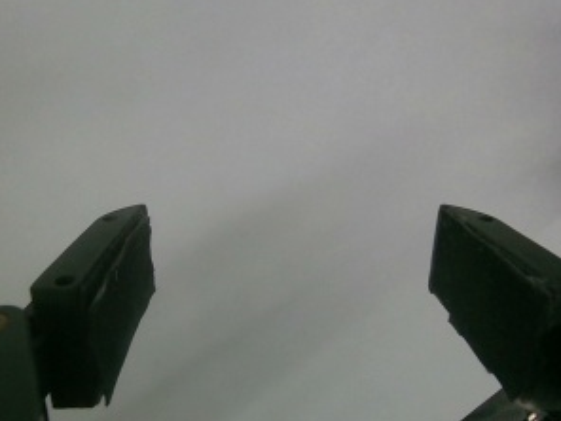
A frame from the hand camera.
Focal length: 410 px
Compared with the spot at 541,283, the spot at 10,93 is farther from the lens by 4.2 inches.
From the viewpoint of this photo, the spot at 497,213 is 11.9 inches away.
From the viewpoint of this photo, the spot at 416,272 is 10.7 inches away.
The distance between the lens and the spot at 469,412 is 11.5 inches.
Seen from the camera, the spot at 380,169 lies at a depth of 10.2 inches.
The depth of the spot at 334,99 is 9.7 inches.
